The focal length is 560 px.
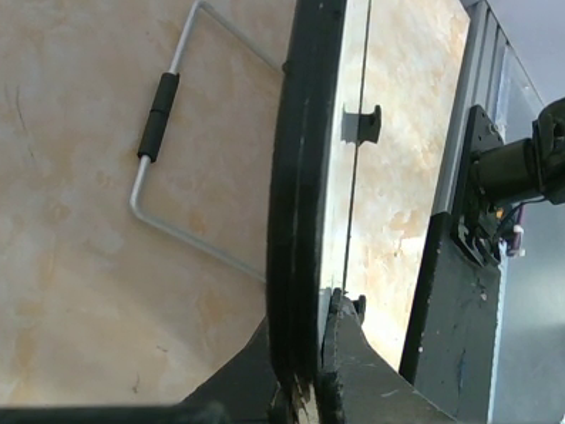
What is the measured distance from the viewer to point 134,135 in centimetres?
29.5

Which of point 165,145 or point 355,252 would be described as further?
point 355,252

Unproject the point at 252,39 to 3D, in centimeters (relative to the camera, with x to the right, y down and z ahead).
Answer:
(-2.0, -11.7, 38.3)

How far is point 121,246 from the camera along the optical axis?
0.274m

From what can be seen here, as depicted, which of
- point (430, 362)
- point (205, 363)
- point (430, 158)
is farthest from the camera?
point (430, 158)

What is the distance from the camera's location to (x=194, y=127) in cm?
32.6

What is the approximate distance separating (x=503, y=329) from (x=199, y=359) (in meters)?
0.383

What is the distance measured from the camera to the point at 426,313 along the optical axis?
1.509ft

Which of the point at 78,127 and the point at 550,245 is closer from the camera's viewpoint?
the point at 78,127

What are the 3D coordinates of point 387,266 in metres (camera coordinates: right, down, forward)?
(0.084, 0.044, 0.439)

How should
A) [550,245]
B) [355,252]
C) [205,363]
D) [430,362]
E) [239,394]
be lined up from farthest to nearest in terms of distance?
[550,245]
[430,362]
[355,252]
[205,363]
[239,394]

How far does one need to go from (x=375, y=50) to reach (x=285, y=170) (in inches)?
18.19

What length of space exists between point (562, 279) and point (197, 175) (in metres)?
0.595

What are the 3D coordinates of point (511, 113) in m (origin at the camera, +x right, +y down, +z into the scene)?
(0.305, -0.132, 0.734)

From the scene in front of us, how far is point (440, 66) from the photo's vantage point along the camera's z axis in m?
0.609

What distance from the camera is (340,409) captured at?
0.074 m

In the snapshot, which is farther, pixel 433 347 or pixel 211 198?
pixel 433 347

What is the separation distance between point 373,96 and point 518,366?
0.319 meters

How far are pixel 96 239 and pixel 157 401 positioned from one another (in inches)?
3.27

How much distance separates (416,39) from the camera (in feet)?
1.903

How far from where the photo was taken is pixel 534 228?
69.3 cm

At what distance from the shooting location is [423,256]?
0.494 m

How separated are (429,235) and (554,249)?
31.6 cm
